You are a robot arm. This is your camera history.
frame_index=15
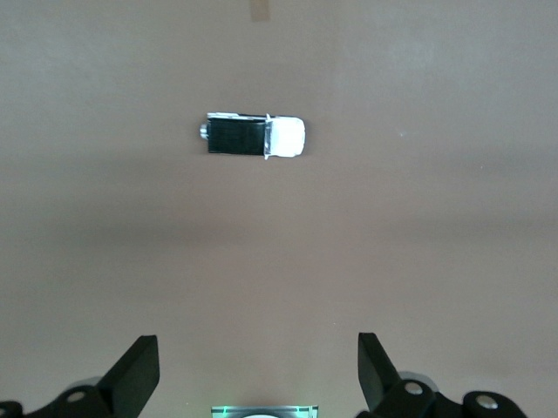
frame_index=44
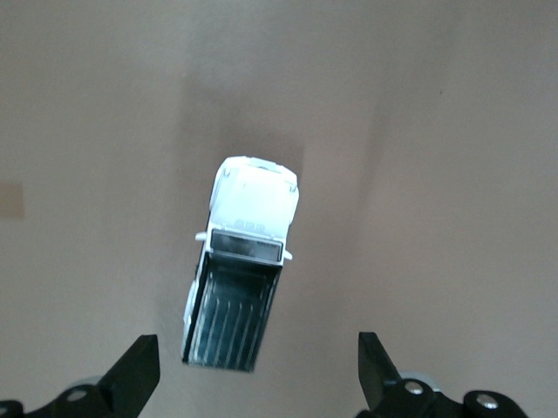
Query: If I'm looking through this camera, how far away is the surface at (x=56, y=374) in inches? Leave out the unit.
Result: 9.3
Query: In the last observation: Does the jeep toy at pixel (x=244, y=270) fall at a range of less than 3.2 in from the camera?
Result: Nope
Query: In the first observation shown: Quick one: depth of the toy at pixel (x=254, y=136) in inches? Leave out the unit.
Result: 16.4
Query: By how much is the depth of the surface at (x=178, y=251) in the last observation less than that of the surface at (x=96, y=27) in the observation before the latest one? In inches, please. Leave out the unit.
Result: 7.2
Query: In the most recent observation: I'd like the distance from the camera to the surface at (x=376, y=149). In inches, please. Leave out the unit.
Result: 9.0
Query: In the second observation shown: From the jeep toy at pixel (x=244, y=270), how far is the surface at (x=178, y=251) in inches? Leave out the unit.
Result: 2.5
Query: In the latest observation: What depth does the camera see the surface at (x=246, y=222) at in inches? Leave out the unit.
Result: 7.8
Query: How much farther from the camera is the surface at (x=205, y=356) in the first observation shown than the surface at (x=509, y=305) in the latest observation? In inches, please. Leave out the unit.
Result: 12.0
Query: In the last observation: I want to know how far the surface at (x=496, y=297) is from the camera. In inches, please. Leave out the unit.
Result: 10.6
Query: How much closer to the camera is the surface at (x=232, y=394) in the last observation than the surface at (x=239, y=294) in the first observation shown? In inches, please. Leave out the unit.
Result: 11.0
